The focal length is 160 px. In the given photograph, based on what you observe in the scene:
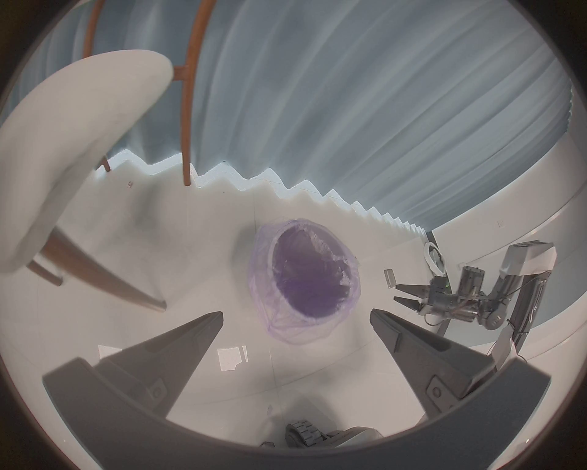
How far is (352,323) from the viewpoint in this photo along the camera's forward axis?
2.017 ft

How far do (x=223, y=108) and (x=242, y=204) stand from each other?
350 mm

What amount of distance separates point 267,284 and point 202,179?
509mm

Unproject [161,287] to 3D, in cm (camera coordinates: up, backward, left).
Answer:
(-14.8, -35.4, 37.0)

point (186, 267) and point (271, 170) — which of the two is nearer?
point (186, 267)

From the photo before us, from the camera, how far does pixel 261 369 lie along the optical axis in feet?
1.293

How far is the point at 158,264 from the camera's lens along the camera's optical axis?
1.216 feet

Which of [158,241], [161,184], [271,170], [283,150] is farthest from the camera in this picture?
[271,170]

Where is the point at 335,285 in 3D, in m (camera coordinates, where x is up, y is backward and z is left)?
(-0.127, -0.384, -0.106)

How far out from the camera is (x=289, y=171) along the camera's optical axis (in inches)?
26.69

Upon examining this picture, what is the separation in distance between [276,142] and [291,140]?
0.081 metres

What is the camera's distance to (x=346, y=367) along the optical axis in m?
0.506

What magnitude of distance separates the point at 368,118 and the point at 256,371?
974 mm

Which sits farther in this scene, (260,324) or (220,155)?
(220,155)

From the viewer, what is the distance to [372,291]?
76.0 cm

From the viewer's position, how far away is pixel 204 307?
401 millimetres

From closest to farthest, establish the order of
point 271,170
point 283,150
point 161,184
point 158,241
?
point 158,241, point 161,184, point 283,150, point 271,170

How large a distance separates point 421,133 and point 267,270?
32.42 inches

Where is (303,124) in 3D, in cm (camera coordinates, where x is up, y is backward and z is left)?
(41.3, -51.9, -3.7)

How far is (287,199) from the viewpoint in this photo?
2.519 feet

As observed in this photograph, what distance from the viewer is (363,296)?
2.345ft

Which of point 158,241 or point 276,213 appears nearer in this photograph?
point 158,241

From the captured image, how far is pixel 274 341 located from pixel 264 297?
0.261m
